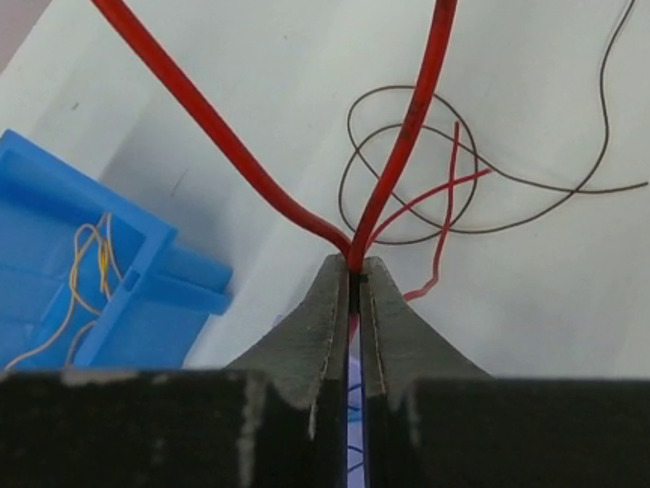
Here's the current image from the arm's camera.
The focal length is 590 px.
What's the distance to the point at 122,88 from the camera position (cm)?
51.3 cm
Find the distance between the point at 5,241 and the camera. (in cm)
41.7 cm
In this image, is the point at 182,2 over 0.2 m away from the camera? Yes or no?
Yes
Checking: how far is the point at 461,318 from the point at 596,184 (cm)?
12.3 cm
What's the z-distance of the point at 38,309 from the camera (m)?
0.468 m
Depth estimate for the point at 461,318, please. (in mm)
378 mm
